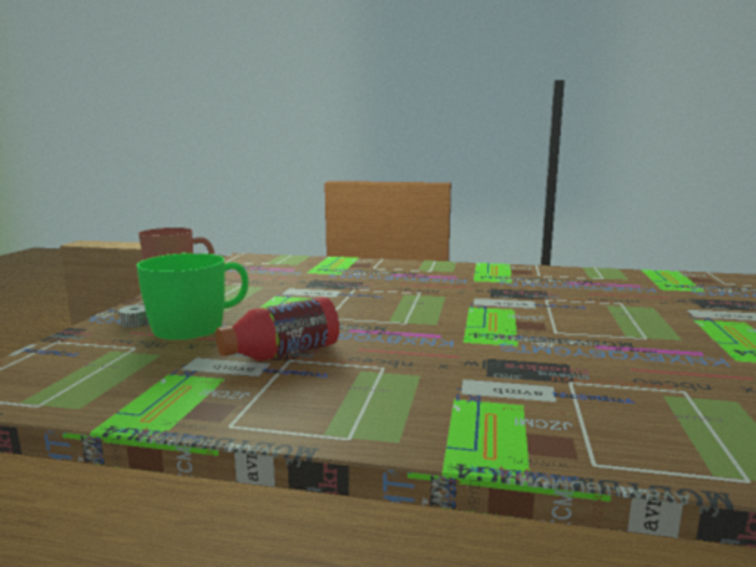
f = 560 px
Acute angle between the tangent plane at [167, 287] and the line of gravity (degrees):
2
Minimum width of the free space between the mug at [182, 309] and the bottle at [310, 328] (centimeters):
7.4
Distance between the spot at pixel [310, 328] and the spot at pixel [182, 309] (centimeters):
16.1
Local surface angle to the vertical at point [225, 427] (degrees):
90
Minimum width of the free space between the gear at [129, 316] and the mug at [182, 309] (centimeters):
1.3
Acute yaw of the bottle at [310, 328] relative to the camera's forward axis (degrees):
57
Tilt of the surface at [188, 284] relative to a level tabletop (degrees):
88
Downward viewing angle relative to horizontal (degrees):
15
